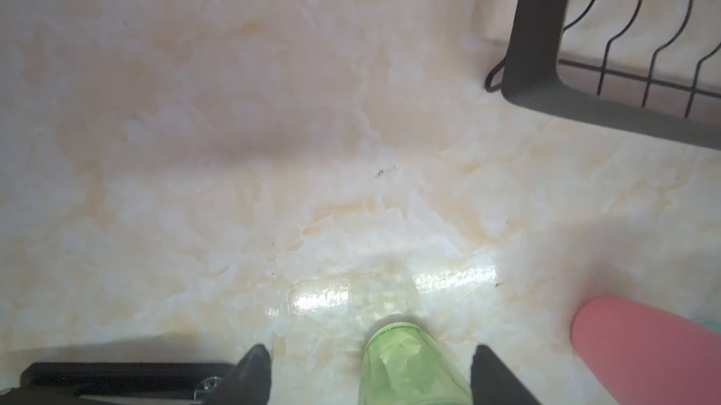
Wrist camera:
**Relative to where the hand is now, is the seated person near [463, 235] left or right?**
I don't see a seated person.

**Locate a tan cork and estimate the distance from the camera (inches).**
This image doesn't seem to have a tan cork in it.

